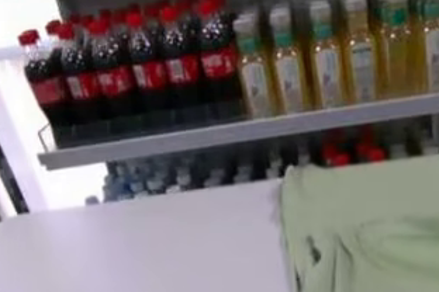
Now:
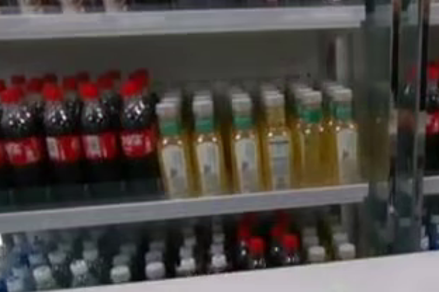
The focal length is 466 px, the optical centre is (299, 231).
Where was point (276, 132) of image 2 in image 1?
[358, 39]
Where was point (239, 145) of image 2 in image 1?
[320, 57]
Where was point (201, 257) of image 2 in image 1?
hidden
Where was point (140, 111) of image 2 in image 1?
[218, 31]
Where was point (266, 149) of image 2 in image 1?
[348, 59]
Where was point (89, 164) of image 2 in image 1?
[174, 89]
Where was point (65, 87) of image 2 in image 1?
[147, 15]
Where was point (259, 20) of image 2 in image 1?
out of view
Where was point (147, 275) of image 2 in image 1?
hidden
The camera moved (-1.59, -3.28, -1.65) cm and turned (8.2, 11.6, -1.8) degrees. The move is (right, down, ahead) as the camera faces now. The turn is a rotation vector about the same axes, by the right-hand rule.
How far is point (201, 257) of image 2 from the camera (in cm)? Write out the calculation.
Same point in image 1: hidden, so can't triangulate
Depth ≈ 108.3 cm
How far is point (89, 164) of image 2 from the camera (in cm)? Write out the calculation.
Same point in image 1: (174, 89)
Lens distortion: small
Corrected for the turn = (174, 89) rotated by (-8.2, -11.6, 1.8) degrees = (76, 146)
Shift in y = 146 − 164 = -18 px
Pixels from centre = 146 − 231 = -85 px
Depth = (focal length × move down − pixels from centre × move ahead) ÷ shift = (466 × (-3.28) − (-85) × (-1.65)) ÷ (-18) = (-1528.48 − 140.25) ÷ (-18) = -1668.73 ÷ (-18) = 92.7 cm
